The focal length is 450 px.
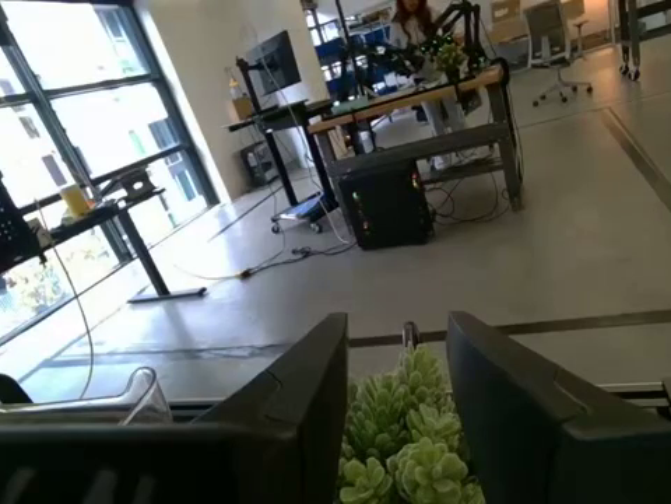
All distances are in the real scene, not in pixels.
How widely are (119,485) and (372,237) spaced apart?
9.698ft

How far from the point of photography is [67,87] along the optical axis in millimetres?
3843

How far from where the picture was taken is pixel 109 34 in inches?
167.39

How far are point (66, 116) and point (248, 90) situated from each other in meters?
1.821

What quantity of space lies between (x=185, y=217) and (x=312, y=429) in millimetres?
4926

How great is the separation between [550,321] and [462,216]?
1.260 m

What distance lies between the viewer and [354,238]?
9.983ft

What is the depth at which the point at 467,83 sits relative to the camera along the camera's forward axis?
2.486 metres

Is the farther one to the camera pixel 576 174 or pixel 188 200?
pixel 188 200

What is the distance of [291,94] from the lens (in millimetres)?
2953

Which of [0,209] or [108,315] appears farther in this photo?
[108,315]

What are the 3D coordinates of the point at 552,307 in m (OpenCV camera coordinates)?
(0.855, 0.217, 1.734)

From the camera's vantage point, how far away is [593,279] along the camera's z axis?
181.4cm

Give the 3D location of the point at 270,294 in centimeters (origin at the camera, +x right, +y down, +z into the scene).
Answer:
(-36.9, 24.5, 262.9)

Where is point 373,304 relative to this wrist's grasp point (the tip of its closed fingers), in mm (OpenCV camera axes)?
(173, 234, 2081)

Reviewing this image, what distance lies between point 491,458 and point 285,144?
4.400m

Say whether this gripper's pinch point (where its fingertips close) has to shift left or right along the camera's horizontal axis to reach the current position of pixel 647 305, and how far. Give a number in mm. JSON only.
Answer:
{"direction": "right", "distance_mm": 1109}

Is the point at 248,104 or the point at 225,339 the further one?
the point at 248,104

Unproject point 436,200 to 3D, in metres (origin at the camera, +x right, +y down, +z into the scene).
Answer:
(0.724, -0.363, 3.195)

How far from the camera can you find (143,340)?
257.6 cm

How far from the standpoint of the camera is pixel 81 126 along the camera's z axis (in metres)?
3.912

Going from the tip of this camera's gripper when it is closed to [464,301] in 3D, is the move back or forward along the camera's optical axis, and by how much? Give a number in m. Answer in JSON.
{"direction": "forward", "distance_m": 1.864}

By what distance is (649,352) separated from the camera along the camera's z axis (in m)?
1.374

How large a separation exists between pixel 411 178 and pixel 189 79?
9.537 ft

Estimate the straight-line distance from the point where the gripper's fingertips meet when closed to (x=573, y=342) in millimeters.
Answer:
1654

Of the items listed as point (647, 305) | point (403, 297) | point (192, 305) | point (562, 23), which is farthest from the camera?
point (562, 23)

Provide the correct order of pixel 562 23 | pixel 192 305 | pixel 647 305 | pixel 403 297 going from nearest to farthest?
pixel 647 305 < pixel 403 297 < pixel 192 305 < pixel 562 23
